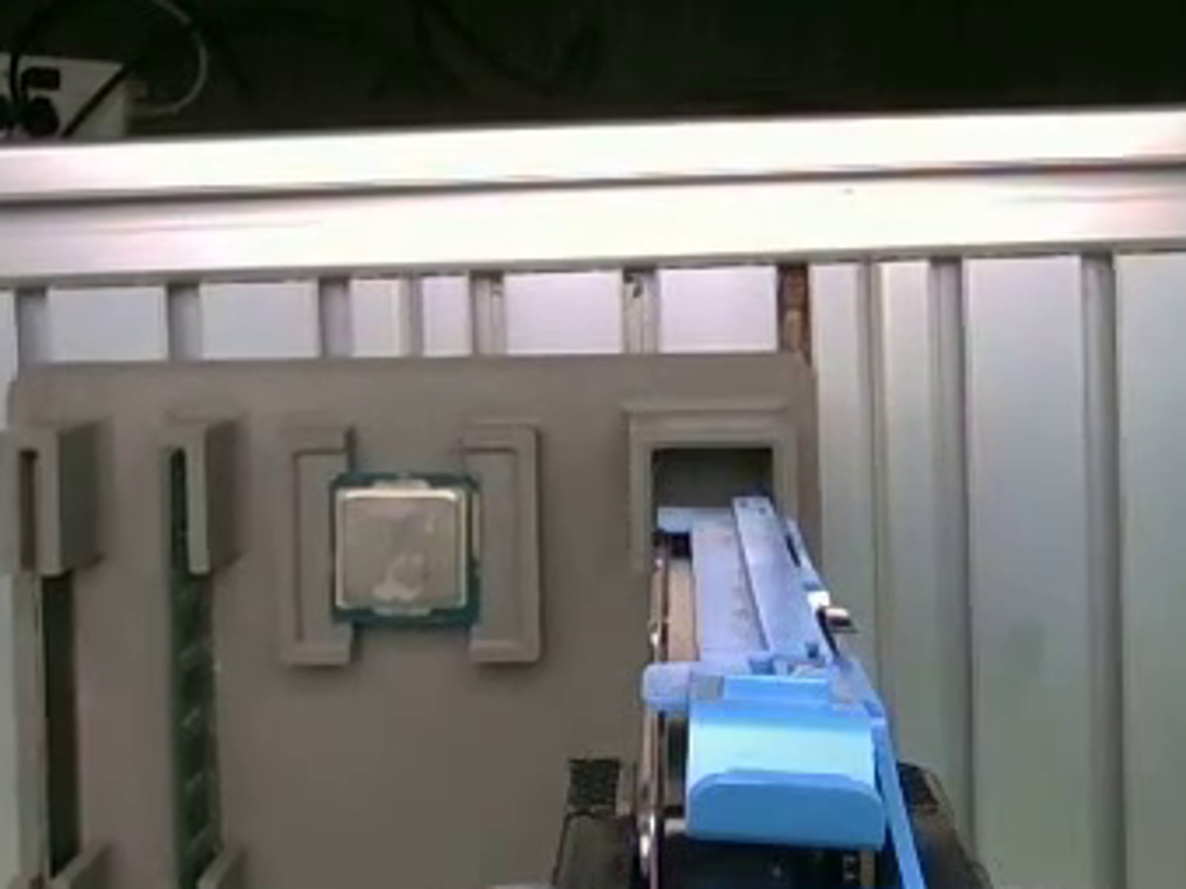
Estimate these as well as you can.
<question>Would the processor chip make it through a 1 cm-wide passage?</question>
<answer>No</answer>
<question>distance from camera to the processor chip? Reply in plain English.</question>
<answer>Estimated at 34.2 cm.</answer>
